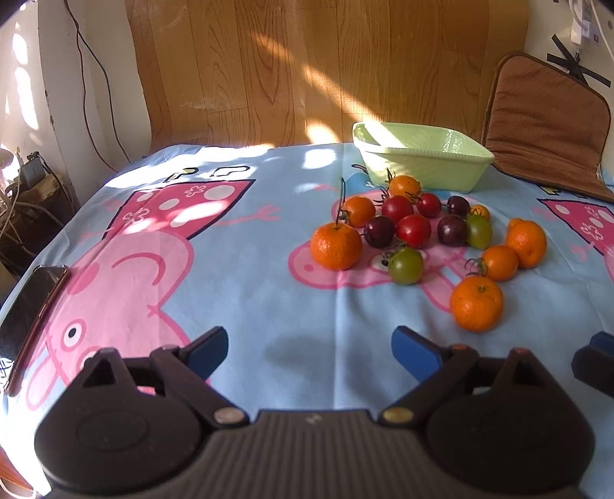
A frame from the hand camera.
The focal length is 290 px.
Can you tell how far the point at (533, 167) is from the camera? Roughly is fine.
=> 39 centimetres
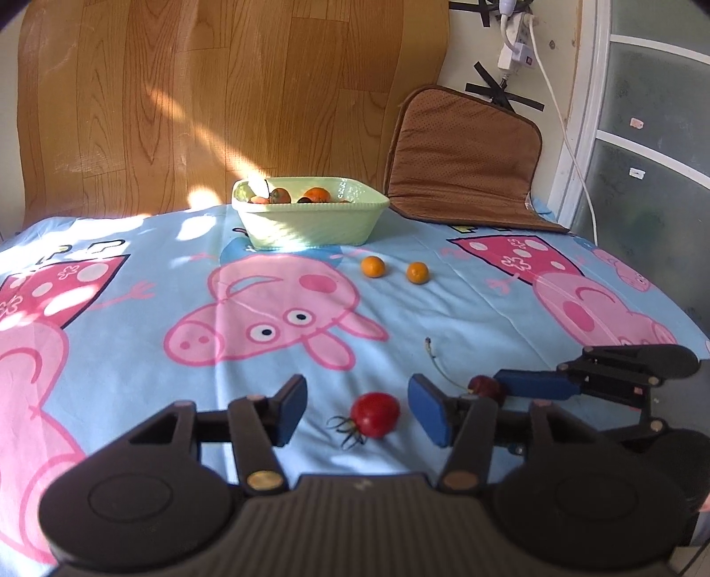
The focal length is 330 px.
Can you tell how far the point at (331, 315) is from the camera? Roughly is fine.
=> 25 centimetres
